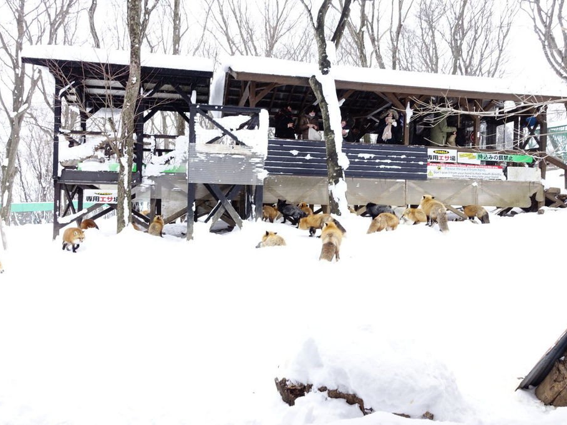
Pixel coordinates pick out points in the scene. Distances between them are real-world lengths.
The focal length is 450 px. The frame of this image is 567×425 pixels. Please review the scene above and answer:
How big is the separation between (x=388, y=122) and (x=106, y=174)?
370 inches

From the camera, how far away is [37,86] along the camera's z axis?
21.4 metres

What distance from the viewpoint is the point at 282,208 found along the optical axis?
13.6m

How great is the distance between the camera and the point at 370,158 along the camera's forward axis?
14.1m

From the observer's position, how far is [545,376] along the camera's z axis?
12.9ft

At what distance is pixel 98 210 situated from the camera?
1363 inches

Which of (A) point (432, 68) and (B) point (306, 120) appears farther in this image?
(A) point (432, 68)

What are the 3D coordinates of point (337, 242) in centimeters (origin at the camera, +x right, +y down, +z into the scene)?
(101, 55, 844)

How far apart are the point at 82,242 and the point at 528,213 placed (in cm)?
1297

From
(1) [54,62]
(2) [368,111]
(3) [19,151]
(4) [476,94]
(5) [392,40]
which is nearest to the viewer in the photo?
(1) [54,62]

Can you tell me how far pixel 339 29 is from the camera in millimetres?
12412

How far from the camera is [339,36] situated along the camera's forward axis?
490 inches

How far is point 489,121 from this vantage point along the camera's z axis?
16.7 m

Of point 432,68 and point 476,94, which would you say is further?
point 432,68

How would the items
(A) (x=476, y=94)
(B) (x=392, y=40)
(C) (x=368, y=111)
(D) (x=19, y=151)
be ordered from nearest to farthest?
(A) (x=476, y=94), (C) (x=368, y=111), (B) (x=392, y=40), (D) (x=19, y=151)

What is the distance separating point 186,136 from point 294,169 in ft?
11.1

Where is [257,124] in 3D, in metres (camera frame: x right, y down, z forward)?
(-0.68, -2.34, 11.95)

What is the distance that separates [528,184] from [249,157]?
972 cm

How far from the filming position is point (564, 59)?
12.2 meters

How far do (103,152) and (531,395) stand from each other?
12205 mm

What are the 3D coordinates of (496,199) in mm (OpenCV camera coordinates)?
(6934, -440, 14935)

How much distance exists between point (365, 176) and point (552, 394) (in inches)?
421

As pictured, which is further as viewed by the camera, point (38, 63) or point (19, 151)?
point (19, 151)
